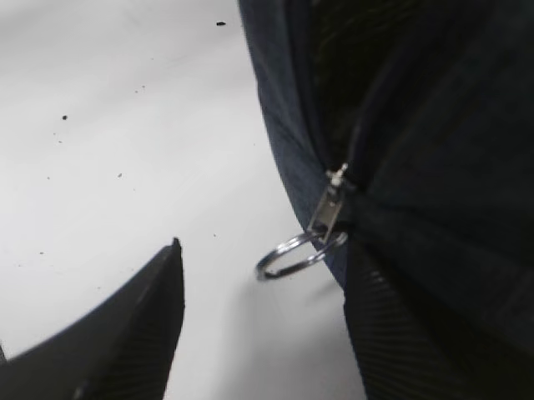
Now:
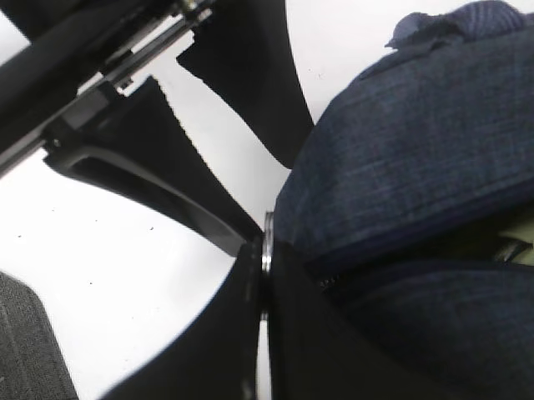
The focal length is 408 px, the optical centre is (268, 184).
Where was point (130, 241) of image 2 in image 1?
[92, 197]
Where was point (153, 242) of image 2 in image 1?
[122, 193]
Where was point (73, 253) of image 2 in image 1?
[18, 224]
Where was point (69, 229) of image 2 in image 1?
[14, 197]
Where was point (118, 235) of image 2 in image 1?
[76, 193]
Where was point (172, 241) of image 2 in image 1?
[147, 187]
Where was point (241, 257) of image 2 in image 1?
on the gripper
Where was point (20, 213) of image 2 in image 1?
out of view
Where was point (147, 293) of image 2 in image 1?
[117, 256]
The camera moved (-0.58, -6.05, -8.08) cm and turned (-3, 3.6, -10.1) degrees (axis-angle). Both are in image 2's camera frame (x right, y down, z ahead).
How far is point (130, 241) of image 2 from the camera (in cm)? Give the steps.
In image 1: (92, 197)
Lens distortion: small
Without the rotation = (92, 197) rotated by (3, -3.6, 10.1) degrees = (63, 141)
Shift in y = 141 - 241 = -100 px
Pixels from centre = 141 - 184 = -43 px
Depth = (focal length * move down - pixels from centre * move ahead) / shift = (408 * (-6.05) - (-43) * (-8.08)) / (-100) = (-2468.4 - 347.44) / (-100) = -2815.84 / (-100) = 28.2 cm
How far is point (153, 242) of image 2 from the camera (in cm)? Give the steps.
In image 1: (122, 193)
Lens distortion: small
Without the rotation = (122, 193) rotated by (3, -3.6, 10.1) degrees = (95, 143)
Shift in y = 143 - 242 = -99 px
Pixels from centre = 143 - 184 = -41 px
Depth = (focal length * move down - pixels from centre * move ahead) / shift = (408 * (-6.05) - (-41) * (-8.08)) / (-99) = (-2468.4 - 331.28) / (-99) = -2799.68 / (-99) = 28.3 cm
